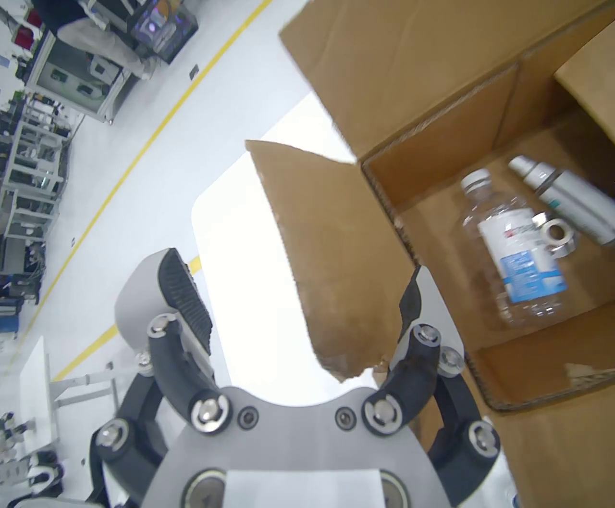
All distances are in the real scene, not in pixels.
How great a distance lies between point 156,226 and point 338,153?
6.144 ft

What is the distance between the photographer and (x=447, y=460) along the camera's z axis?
0.061 m

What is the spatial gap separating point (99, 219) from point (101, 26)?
1.861 m

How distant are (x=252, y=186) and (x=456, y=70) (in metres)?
0.418

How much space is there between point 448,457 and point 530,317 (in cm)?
30.0

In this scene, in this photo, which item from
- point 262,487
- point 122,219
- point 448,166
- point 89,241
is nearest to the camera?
point 262,487

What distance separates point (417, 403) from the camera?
0.064m

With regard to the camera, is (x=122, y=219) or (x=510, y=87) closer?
(x=510, y=87)

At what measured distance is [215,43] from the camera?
1771 mm

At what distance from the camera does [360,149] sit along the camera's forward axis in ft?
0.703

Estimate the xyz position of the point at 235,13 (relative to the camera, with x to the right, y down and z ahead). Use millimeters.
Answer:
(-508, -1945, 1702)

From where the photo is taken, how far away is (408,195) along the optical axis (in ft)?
1.057

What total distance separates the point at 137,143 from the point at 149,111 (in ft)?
1.103

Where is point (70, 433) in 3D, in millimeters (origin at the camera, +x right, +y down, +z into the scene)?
(-2509, 1938, 2231)

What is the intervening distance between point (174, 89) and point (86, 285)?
2.236 meters

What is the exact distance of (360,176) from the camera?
220 mm

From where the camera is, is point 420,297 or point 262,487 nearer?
point 262,487

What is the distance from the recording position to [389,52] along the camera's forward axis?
16.2cm

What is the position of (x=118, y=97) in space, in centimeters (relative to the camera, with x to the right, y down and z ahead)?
(-223.3, -196.1, 266.1)

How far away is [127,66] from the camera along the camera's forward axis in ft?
6.899

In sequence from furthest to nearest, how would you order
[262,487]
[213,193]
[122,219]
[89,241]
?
1. [89,241]
2. [122,219]
3. [213,193]
4. [262,487]

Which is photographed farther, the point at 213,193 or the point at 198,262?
the point at 198,262

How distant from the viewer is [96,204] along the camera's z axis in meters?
2.526
